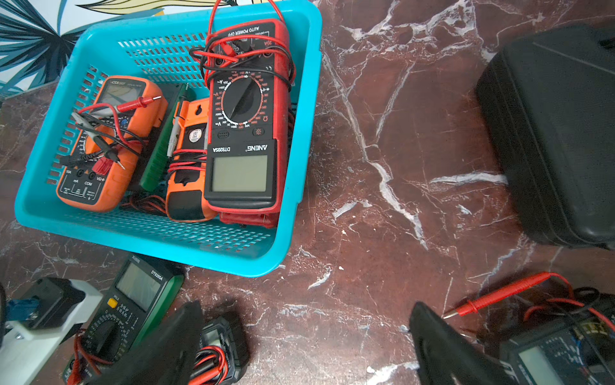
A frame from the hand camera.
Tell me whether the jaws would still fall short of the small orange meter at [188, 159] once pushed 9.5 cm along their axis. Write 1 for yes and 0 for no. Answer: 1
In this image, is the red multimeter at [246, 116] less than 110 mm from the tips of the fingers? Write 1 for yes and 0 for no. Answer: 0
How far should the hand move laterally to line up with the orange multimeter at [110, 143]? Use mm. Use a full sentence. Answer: Centering the tool tip on the orange multimeter at [110, 143] calls for a sideways translation of 246 mm to the left.
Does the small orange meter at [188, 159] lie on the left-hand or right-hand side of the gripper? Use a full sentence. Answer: Relative to the end effector, the small orange meter at [188, 159] falls on the left.
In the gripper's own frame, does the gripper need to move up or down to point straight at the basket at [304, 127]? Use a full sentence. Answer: To aim directly at the basket at [304, 127], the end effector must shift, in its own frame, up.
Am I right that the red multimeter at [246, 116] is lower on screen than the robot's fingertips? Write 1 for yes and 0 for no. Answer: 0.
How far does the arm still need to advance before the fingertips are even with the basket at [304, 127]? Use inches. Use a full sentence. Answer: The axial distance from the jaws to the basket at [304, 127] is 5.3 in.
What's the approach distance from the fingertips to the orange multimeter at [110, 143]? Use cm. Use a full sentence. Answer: Along the tool axis, the orange multimeter at [110, 143] sits beyond the tool tip by 20.4 cm.
